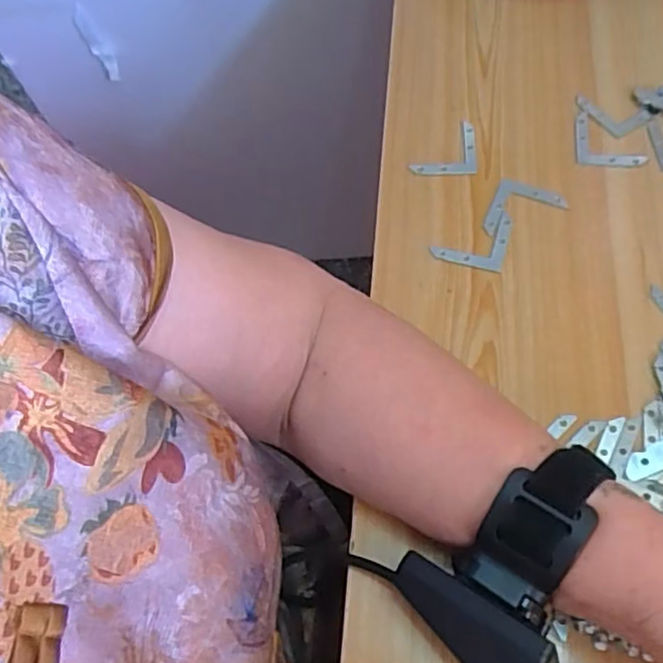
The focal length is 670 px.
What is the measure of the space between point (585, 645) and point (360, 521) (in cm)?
11.3

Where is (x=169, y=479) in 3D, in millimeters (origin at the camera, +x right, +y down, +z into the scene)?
(-48, 44, 200)

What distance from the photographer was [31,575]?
165 millimetres

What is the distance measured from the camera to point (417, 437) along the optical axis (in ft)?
0.910

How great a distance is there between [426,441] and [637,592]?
0.094 metres

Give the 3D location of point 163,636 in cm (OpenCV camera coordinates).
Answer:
(-4.9, 8.8, 19.2)

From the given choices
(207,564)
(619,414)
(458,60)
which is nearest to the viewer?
(207,564)

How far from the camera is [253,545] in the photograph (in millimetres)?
218

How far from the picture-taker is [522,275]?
1.273 ft

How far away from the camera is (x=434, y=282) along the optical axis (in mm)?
390

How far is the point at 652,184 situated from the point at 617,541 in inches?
10.18

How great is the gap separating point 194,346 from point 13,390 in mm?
91

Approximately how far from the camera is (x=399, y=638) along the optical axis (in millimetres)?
301

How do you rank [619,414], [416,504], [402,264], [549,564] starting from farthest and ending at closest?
[402,264] > [619,414] > [416,504] > [549,564]

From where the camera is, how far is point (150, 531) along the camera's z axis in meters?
0.191

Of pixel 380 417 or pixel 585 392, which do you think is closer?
pixel 380 417

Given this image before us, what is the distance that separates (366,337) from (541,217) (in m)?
0.171

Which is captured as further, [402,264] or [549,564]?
[402,264]

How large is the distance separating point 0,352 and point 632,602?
0.218 metres

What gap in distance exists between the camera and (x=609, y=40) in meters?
0.507

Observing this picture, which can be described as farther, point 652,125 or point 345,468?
point 652,125

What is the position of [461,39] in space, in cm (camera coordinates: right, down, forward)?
(9.4, -21.1, 49.2)

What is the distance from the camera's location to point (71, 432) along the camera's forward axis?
181mm
